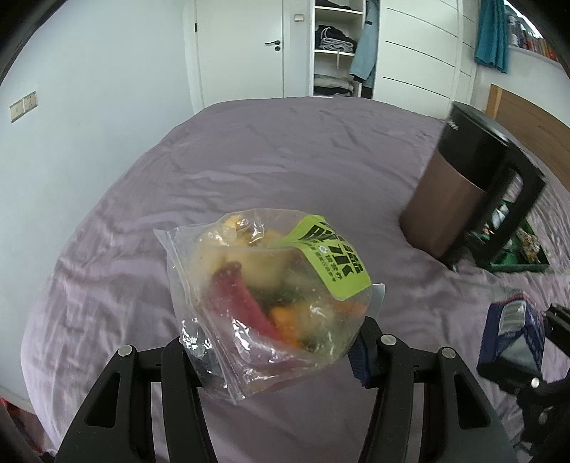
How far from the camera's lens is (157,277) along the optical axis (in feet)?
0.711

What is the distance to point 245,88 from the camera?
1747mm

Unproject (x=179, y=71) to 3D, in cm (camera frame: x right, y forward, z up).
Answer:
(-99.5, 143.7, 161.5)

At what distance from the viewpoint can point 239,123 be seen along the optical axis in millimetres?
630

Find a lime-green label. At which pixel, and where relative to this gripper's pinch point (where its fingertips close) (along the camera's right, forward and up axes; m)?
[335, 259], offset (0.020, -0.048, 0.028)

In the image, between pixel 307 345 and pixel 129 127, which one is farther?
pixel 129 127

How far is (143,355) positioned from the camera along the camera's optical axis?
0.214 ft

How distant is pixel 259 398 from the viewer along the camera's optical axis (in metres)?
0.143

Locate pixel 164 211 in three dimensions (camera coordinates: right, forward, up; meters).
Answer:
(-0.190, 0.310, 0.048)

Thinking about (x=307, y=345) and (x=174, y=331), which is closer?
(x=307, y=345)

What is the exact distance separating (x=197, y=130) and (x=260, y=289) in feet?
2.337

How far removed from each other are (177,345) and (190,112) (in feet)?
7.874

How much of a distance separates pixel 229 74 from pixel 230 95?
9.12 inches

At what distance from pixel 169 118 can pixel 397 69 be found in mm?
1872

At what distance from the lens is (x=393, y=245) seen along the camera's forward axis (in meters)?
0.265

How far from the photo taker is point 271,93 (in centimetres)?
178.0

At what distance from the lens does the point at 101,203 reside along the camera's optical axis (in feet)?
1.107

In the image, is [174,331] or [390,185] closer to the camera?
[174,331]
